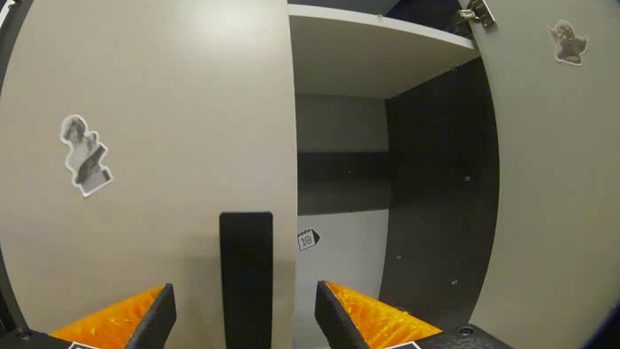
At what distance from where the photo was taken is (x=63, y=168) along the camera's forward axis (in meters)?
0.14

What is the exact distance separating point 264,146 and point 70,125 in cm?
13.8

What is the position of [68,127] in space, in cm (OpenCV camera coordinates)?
(-16.1, -3.6, 13.9)

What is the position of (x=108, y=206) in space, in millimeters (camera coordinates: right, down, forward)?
(-129, 26, 150)

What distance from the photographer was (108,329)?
0.08m

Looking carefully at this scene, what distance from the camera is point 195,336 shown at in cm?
16.7

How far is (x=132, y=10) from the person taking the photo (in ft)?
0.50

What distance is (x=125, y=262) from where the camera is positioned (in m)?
0.15

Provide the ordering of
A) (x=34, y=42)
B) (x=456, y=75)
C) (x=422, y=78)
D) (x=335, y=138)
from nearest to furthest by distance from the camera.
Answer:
(x=34, y=42) < (x=456, y=75) < (x=422, y=78) < (x=335, y=138)

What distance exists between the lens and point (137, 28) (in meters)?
0.15

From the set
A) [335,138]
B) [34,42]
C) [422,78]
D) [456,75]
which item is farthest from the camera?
[335,138]

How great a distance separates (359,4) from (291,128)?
0.38m

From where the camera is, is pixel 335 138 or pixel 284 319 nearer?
pixel 284 319

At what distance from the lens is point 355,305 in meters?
0.12

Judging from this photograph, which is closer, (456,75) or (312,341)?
(456,75)

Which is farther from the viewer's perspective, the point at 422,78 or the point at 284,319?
the point at 422,78

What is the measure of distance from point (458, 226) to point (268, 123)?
11.97 inches

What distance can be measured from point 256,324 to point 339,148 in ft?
1.32

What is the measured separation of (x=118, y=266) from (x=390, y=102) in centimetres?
50.9

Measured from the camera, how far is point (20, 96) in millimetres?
121

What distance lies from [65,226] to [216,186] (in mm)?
116

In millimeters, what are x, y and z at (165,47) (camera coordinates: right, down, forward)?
(-97, -102, 161)

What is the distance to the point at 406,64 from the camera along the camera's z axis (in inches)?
13.10
